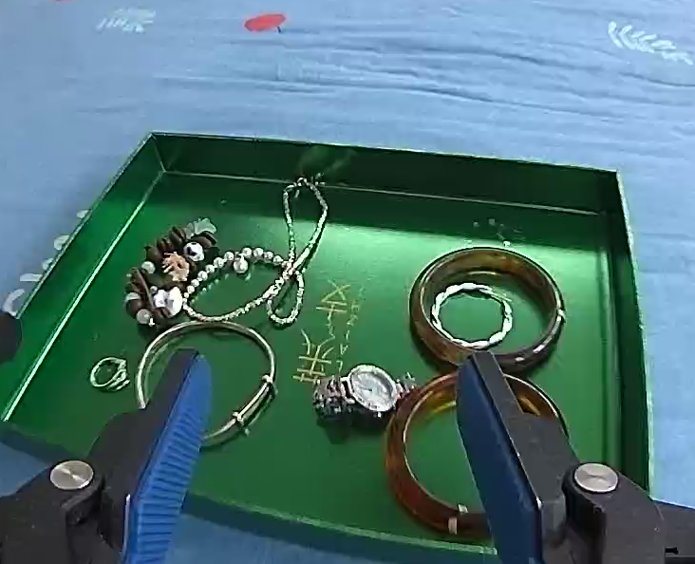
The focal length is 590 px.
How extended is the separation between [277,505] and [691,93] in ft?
1.495

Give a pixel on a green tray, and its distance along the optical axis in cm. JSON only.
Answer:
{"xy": [630, 323], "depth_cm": 25.2}

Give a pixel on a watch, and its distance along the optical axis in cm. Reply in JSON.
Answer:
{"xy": [364, 392], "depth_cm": 24.9}

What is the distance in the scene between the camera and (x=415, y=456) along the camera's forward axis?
0.799ft

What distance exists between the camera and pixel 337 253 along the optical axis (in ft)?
1.070

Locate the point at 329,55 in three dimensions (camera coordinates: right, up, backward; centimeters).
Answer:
(-1.5, 19.7, -48.5)

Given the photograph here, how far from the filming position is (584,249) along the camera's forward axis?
31.3 cm

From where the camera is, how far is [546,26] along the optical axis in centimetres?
51.2

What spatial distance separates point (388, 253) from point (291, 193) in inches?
3.13

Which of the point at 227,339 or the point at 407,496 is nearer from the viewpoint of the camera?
the point at 407,496

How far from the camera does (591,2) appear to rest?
21.80 inches

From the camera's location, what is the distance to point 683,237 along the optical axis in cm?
31.5

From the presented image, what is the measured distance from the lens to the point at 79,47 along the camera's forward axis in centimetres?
55.7

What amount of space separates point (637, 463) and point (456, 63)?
0.368m

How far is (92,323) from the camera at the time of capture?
0.995 feet

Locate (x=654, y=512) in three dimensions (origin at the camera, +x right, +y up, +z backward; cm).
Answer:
(4.1, -3.2, -6.7)

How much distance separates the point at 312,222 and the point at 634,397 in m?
0.203

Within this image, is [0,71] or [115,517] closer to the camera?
[115,517]

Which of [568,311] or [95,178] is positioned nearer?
[568,311]
